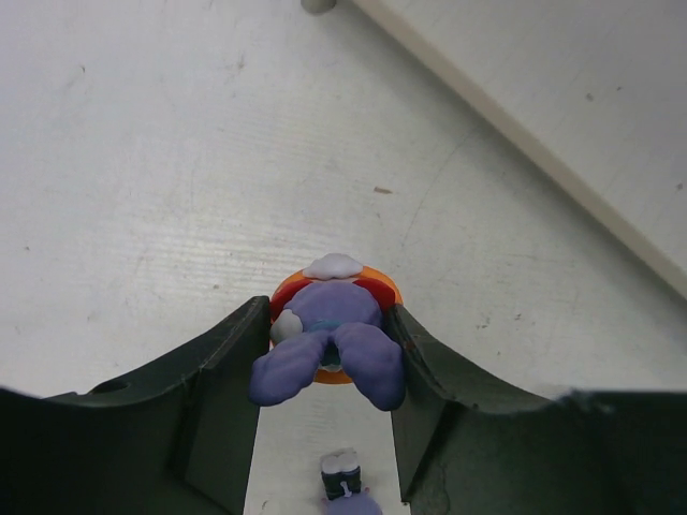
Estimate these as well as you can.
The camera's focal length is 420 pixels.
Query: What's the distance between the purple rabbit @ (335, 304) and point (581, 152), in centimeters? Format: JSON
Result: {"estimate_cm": 18.7}
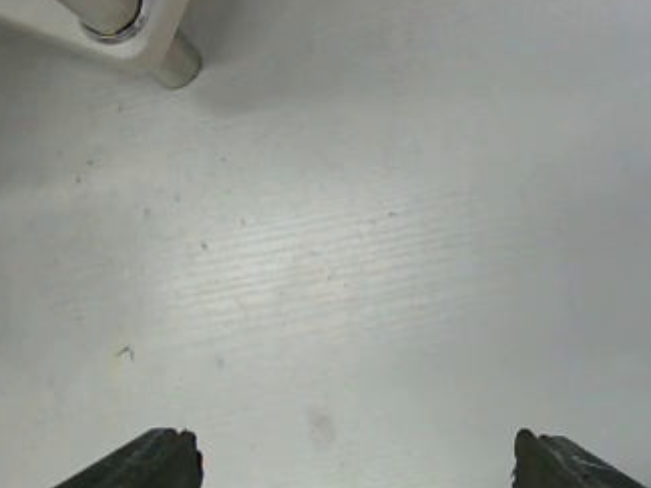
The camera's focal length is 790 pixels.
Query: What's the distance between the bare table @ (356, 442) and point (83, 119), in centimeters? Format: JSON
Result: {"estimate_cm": 20.1}
